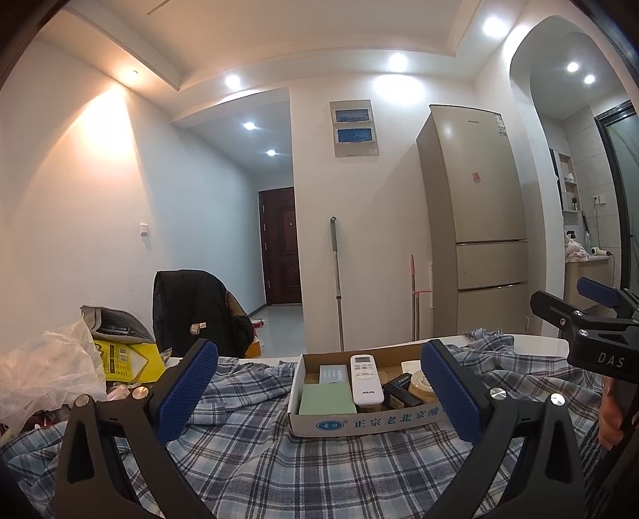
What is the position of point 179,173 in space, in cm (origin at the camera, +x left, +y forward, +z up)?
(145.2, 210.2, 99.7)

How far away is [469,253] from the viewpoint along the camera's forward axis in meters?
1.134

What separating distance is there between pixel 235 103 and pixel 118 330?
218.8 centimetres

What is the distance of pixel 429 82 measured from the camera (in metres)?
1.514

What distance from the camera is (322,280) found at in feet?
5.696

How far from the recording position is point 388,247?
5.469 ft

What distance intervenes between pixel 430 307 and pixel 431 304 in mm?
21

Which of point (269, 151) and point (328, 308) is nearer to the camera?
point (328, 308)

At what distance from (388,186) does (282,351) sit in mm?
1839

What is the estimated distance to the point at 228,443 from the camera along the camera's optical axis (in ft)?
0.776

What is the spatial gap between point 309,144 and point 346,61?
32.57 inches

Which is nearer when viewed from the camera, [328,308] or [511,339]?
[511,339]

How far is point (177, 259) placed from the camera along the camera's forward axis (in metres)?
2.129

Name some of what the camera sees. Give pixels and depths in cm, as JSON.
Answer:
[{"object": "rumpled blue plaid cloth", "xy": [320, 471], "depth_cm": 19.5}, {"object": "cardboard box", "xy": [360, 424], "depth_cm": 24.5}]

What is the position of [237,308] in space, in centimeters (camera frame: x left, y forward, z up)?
(50.6, 145.5, -24.0)

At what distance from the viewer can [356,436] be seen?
0.249 metres

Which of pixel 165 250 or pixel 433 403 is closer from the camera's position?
pixel 433 403

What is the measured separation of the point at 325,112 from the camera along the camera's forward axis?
1.651m
